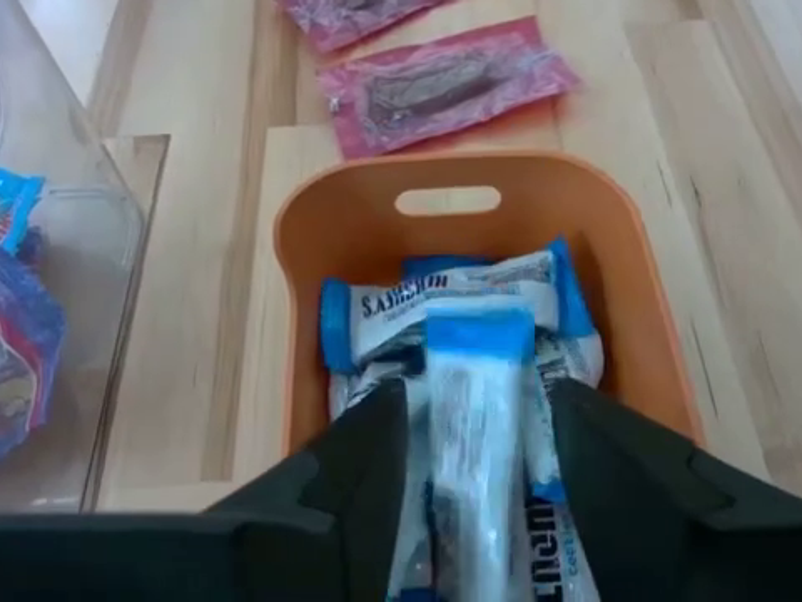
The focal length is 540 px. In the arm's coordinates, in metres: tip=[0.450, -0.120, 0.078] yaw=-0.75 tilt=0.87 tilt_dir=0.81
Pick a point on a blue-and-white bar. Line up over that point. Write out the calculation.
Blue-and-white bar: at (475, 418)
Where the gripper would land: (472, 442)
Error right in the image ≈ 0.000 m
Error up in the image ≈ 0.006 m
Image right, in the arm's axes = (cos(yaw), sin(yaw)) = (cos(-0.75), sin(-0.75)) = (0.732, -0.682)
Image up, in the arm's axes = (-sin(yaw), cos(yaw)) = (0.682, 0.732)
Move = error right × image right + error up × image up = 0.000 × (0.732, -0.682) + 0.006 × (0.682, 0.732) = (0.004, 0.004) m
Target = tip + move = (0.450, -0.120) + (0.004, 0.004) = (0.454, -0.116) m
Distance to move = √(0.004² + 0.004²) = 0.006 m
Lined up before moving (within 0.02 m)? 0.006 < 0.02, so yes
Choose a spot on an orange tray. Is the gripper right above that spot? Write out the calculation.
Orange tray: at (640, 318)
Where the gripper would land: (472, 442)
Error right in the image ≈ 0.046 m
Error up in the image ≈ 0.032 m
Image right, in the arm's axes = (cos(yaw), sin(yaw)) = (cos(-0.75), sin(-0.75)) = (0.732, -0.682)
Image up, in the arm's axes = (-sin(yaw), cos(yaw)) = (0.682, 0.732)
Move = error right × image right + error up × image up = 0.046 × (0.732, -0.682) + 0.032 × (0.682, 0.732) = (0.055, -0.008) m
Target = tip + move = (0.450, -0.120) + (0.055, -0.008) = (0.505, -0.128) m
Distance to move = √(0.055² + (-0.008)²) = 0.056 m
Lined up (within 0.02 m)? 0.056 ≥ 0.02, so no
